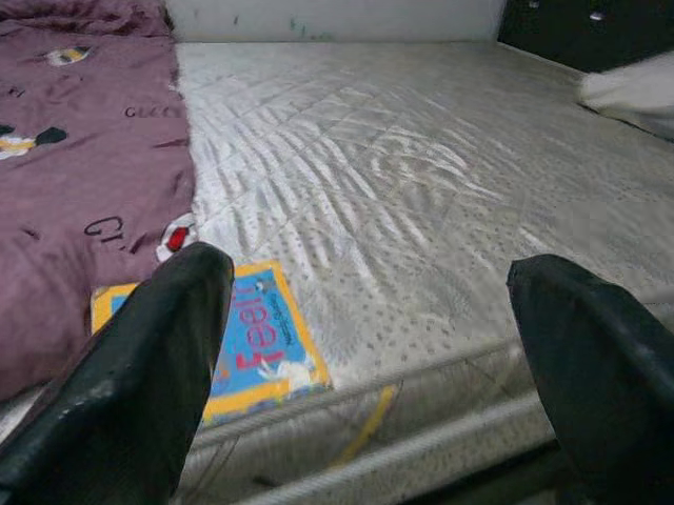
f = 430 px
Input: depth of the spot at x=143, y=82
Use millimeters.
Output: I'd estimate 892 mm.
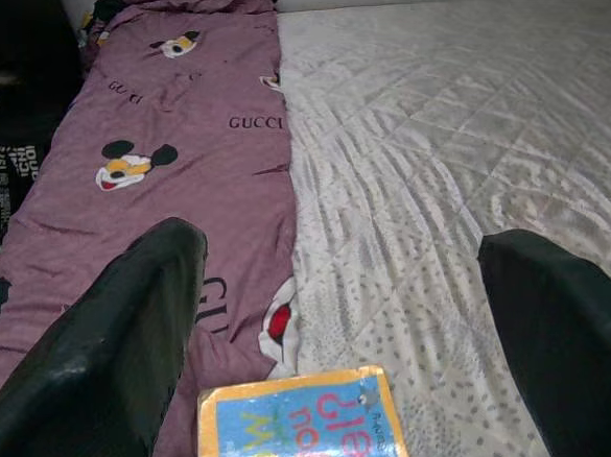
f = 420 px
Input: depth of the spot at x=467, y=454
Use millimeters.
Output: I'd estimate 383 mm.
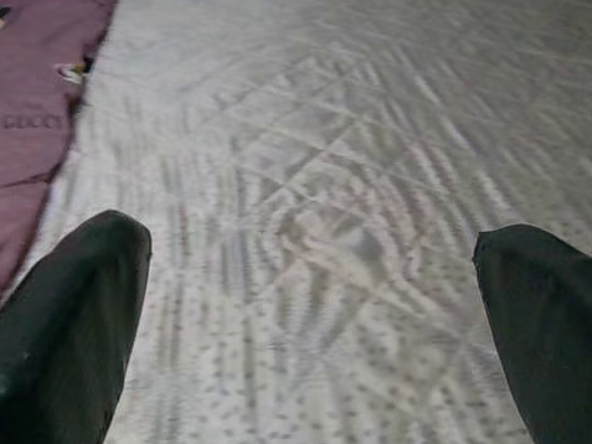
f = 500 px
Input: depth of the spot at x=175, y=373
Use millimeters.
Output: I'd estimate 465 mm.
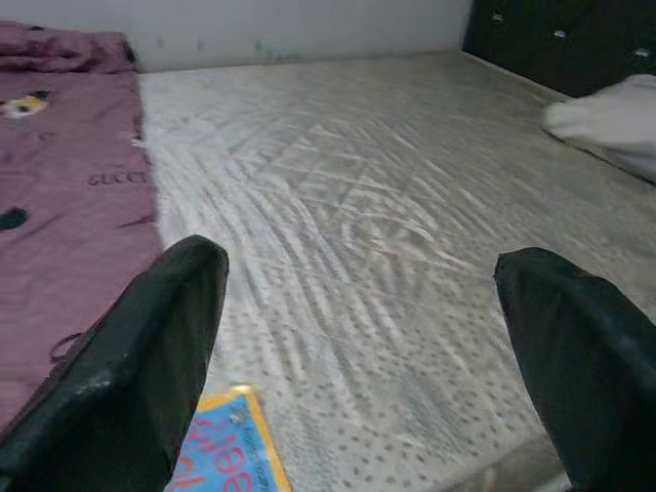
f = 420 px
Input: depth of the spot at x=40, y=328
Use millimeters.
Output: I'd estimate 499 mm.
